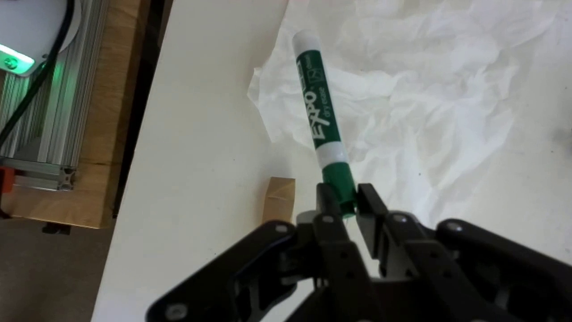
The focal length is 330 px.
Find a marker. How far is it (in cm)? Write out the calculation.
Position in the image: (318, 98)
Edge pixels: (309, 128), (336, 121)
Apparent size = sqrt((336 - 309)^2 + (128 - 121)^2) = 28 px
True size: about 1.6 cm
Distance from the camera = focal length * true size / apparent size = 330 * 1.6 / 28 = 18.9 cm
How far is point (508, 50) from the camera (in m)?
0.253
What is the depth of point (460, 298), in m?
0.078
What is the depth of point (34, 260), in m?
1.348
